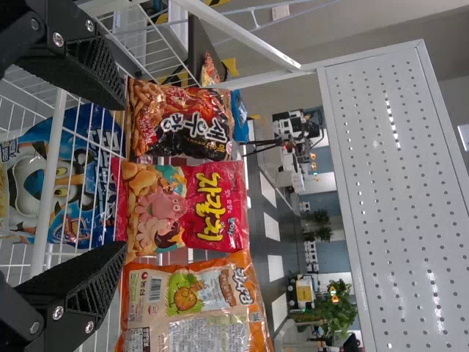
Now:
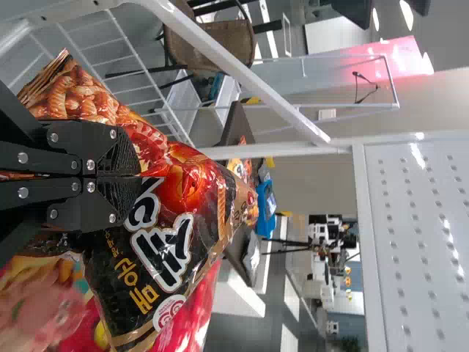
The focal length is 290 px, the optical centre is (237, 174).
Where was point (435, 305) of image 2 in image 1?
[369, 159]
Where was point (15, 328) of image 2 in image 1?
[153, 217]
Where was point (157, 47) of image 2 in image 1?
out of view
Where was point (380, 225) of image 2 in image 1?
[339, 123]
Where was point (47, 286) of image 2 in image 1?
[159, 195]
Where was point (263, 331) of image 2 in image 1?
[251, 218]
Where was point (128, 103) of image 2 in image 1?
hidden
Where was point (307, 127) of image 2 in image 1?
[285, 61]
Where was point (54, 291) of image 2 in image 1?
[165, 196]
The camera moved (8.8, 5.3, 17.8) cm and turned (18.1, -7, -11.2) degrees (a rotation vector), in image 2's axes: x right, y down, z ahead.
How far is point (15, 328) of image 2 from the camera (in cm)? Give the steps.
In image 1: (153, 217)
Lens distortion: small
Without the rotation = (153, 217) rotated by (-18.1, 7, 11.2) degrees = (168, 300)
Parallax in x = 168 − 15 = 153 px
Pixels from centre = 168 − 237 = -69 px
Depth = (focal length × move right − pixels from centre × move ahead) / parallax = (290 × 8.8 − (-69) × 17.8) / 153 = (2552 − (-1228.2)) / 153 = 3780.2 / 153 = 24.7 cm
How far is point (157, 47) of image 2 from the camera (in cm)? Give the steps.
In image 1: out of view, so can't triangulate
Depth ≈ 214.8 cm
